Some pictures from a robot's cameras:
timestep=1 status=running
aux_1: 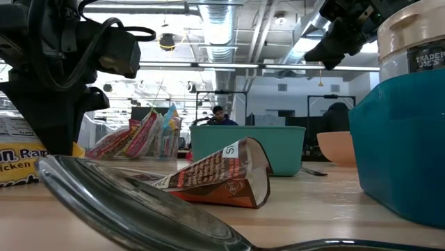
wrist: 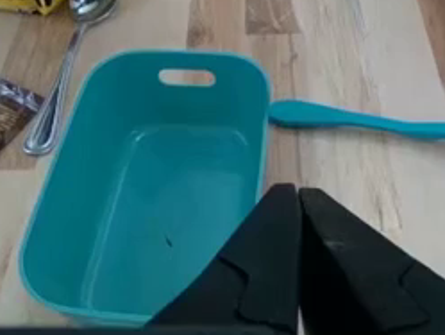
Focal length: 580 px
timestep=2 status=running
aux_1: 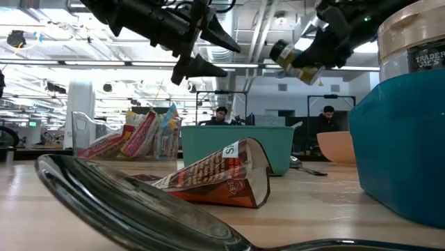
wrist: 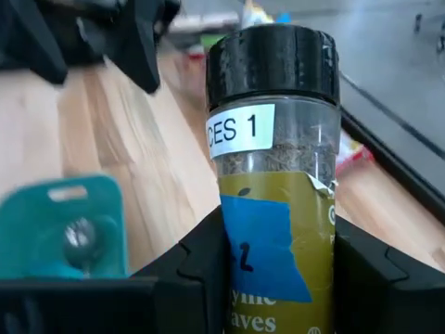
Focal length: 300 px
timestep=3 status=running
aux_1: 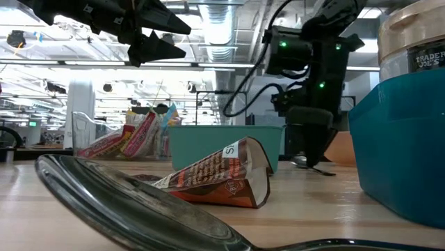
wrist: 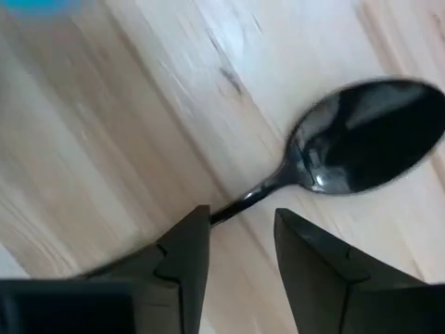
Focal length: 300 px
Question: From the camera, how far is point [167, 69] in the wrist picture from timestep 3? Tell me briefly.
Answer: Looks like 106 mm.

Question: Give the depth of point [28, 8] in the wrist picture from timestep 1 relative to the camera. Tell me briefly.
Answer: The camera is 448 mm from point [28, 8] in the wrist picture from timestep 1.

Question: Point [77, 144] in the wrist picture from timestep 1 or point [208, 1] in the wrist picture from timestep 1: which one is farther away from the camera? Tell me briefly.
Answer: Point [208, 1] in the wrist picture from timestep 1 is the more distant one.

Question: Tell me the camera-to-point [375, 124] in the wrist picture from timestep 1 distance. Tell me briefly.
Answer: 358 mm, roughly.

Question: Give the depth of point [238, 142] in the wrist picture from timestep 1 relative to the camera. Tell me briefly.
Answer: Its depth is about 358 mm.

